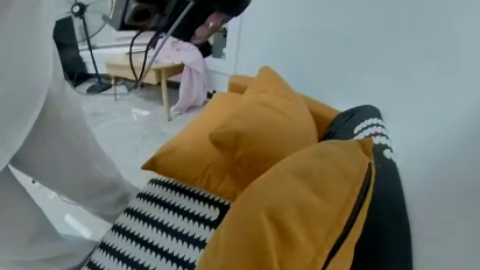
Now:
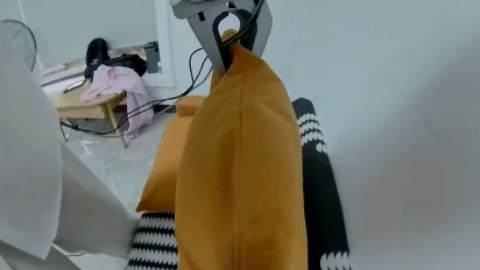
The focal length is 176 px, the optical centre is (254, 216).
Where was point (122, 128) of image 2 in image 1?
[171, 102]
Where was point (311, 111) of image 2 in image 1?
[377, 116]
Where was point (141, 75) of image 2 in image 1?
[204, 56]
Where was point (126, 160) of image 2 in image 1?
[164, 131]
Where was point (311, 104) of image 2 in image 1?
[378, 110]
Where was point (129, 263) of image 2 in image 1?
[112, 228]
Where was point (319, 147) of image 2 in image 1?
[387, 153]
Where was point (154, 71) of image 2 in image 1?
[217, 56]
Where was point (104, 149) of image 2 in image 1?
[148, 117]
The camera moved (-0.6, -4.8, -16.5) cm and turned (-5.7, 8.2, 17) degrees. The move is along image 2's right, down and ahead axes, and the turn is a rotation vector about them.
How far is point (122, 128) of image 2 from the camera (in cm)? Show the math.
Same point in image 1: (171, 102)
Lens distortion: too large to triangulate
Depth by eye ~ 120.6 cm
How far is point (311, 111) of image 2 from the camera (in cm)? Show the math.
Same point in image 1: (377, 116)
Lens distortion: too large to triangulate
Depth by eye ~ 65.9 cm
